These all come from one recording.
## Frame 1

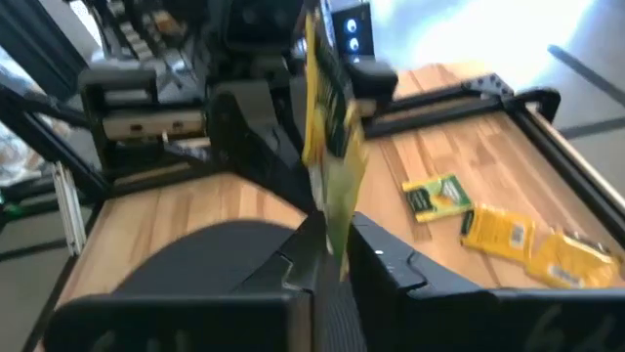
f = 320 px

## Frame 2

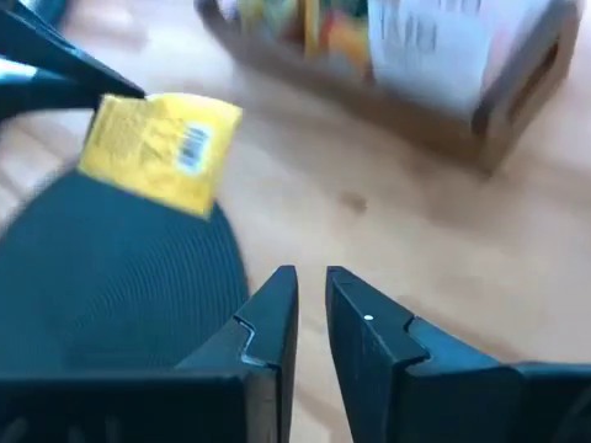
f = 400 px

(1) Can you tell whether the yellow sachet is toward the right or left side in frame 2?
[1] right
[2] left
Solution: [2]
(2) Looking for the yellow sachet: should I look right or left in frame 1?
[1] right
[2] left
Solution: [1]
